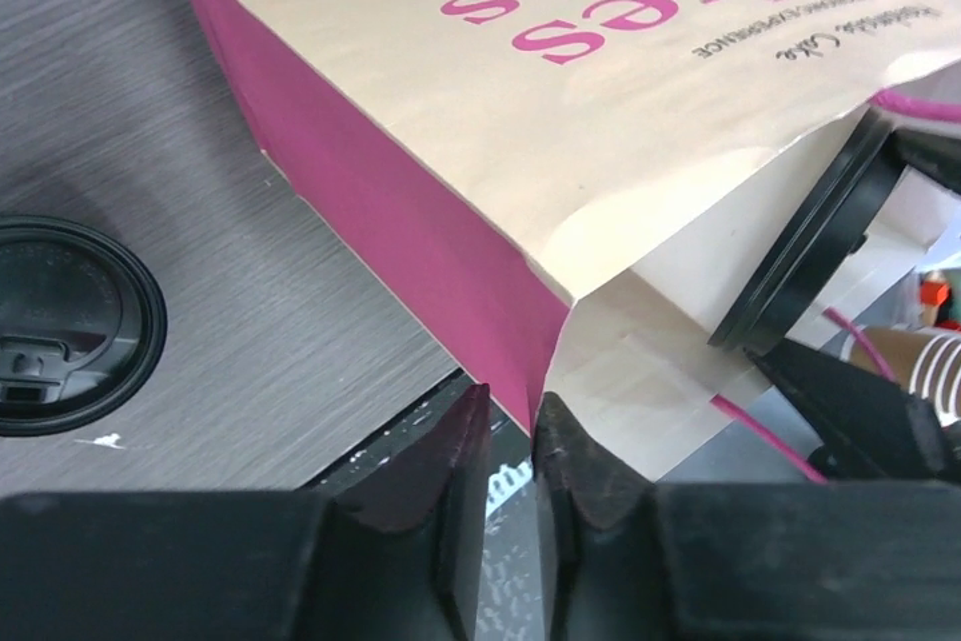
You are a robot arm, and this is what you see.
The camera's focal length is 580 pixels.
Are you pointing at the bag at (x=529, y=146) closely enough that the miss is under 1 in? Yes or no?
No.
